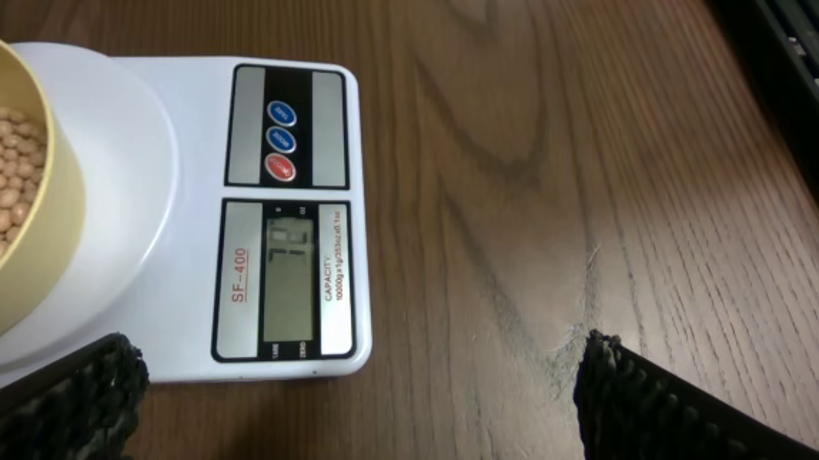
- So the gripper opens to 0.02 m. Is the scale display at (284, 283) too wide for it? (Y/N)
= Y
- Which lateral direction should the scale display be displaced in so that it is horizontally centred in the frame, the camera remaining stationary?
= right
